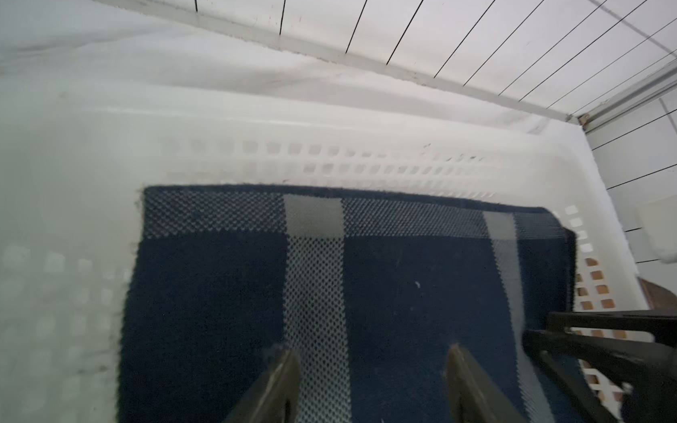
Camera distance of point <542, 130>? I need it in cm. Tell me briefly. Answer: From the viewpoint of this photo, point <542, 130> is 41.8 cm away.
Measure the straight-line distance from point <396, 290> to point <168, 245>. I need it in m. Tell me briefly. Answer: The direct distance between point <396, 290> and point <168, 245> works out to 0.125 m.
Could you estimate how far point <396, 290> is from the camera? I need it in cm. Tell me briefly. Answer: Looking through the camera, point <396, 290> is about 15.8 cm away.
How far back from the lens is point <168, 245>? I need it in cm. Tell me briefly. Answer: Point <168, 245> appears at a camera distance of 14.5 cm.
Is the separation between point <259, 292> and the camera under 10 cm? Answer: No.
